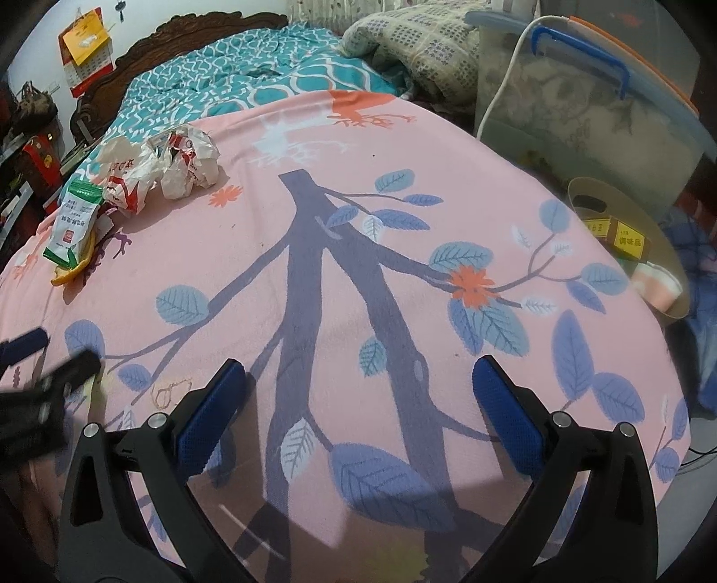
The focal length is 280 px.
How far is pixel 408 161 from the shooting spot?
0.228 metres

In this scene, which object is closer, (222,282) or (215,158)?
(222,282)

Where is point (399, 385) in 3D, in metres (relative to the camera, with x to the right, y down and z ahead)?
(0.018, 0.041, 0.111)

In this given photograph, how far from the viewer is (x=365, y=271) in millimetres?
148

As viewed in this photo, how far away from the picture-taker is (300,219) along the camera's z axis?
179 mm

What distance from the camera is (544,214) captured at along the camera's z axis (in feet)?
0.574

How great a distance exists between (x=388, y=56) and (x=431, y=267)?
646mm

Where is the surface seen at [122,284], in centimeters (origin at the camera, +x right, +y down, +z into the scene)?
(-17.5, -0.2, 14.9)

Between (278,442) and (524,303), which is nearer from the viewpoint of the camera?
(278,442)

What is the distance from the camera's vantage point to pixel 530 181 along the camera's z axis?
7.90 inches

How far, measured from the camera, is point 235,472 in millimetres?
87

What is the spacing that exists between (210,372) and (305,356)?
0.048 meters

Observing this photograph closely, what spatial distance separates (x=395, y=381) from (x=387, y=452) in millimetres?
31

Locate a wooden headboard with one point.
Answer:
(179, 32)

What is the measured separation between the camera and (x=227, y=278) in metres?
0.149

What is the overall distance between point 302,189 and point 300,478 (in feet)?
0.627

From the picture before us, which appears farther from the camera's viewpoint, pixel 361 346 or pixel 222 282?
pixel 222 282

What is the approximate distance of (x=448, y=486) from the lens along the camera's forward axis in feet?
0.273

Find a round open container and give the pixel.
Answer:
(628, 242)
